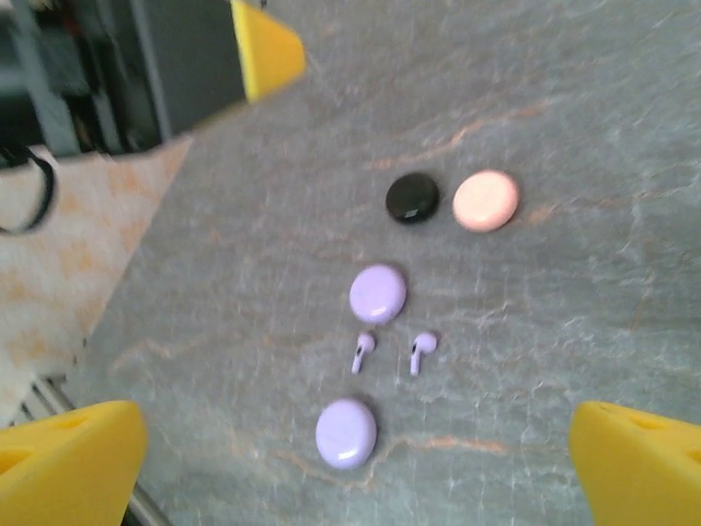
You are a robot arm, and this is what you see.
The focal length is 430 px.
I'm about to grab the lilac disc near (346, 427). How wide is it? Reply in plain English.

I'd put it at 1.9 inches.

Say the depth of the lilac disc near (346, 427). Reply in plain English.

Around 12.5 inches.

How far is the lilac earbud near (427, 340) from me, looking through this camera? Reply in plain English.

About 12.5 inches from the camera.

